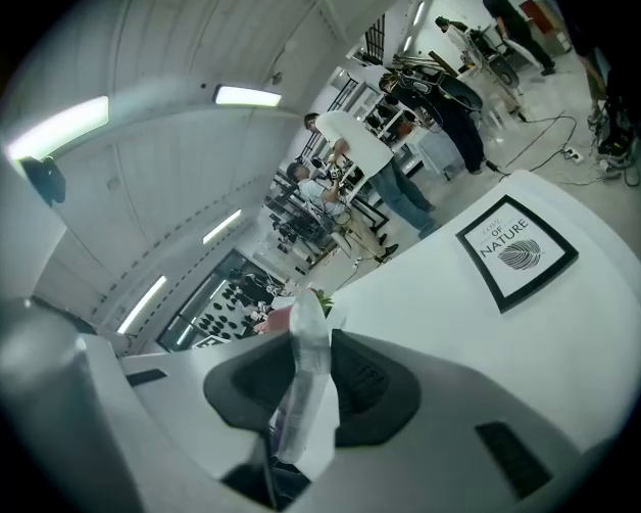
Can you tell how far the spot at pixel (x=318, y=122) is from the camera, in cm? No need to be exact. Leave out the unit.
119
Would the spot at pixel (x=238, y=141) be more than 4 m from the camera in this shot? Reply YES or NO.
NO.
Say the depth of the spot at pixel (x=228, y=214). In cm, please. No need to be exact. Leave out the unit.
376
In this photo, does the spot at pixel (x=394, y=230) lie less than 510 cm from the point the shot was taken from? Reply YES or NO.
YES.
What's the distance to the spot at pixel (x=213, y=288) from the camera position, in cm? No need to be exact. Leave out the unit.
409
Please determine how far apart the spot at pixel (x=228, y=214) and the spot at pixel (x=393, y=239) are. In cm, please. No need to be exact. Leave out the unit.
403
